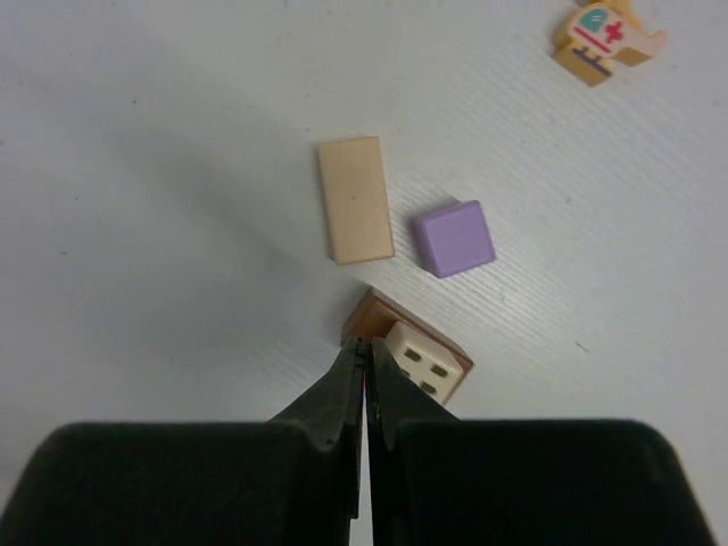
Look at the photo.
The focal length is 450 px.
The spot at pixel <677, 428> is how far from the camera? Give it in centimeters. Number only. 25.5
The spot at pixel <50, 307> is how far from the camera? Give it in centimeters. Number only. 22.7
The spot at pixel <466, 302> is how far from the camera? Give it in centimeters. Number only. 23.9
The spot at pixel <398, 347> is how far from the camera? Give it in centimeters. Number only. 18.0
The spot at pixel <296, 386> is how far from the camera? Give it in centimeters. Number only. 24.0
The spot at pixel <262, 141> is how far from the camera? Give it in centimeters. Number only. 22.3
